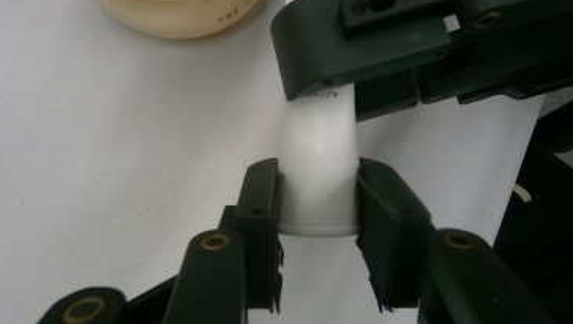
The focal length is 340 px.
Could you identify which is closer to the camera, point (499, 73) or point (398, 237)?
point (398, 237)

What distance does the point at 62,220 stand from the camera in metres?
0.168

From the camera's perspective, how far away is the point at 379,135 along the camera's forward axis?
0.657 ft

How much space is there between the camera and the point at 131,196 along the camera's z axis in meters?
0.174

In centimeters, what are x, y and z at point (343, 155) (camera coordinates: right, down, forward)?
(1.4, -0.1, 8.3)

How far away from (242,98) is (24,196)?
4.73 inches

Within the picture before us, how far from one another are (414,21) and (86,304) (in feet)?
0.263

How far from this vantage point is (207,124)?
186 millimetres

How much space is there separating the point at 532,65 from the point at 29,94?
222mm

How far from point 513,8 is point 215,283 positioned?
8.8 centimetres

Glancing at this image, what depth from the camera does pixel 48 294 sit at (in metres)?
0.162

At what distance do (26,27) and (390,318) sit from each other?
9.83 inches

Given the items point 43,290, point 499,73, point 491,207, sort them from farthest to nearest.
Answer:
point 491,207 > point 43,290 > point 499,73

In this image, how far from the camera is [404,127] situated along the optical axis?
0.667 ft

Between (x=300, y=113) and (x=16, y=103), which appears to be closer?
(x=300, y=113)

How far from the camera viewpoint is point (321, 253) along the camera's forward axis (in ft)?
0.605

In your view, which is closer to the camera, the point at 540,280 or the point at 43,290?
the point at 43,290

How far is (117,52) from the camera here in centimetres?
18.5

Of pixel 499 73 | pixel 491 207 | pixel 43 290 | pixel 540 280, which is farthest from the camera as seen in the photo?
pixel 540 280

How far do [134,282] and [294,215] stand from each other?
0.404ft

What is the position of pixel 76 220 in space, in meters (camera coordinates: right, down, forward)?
(-0.105, 0.029, 0.169)

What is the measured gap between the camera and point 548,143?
1.411 ft

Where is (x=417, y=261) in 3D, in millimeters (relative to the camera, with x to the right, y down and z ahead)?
(27, 21, 71)
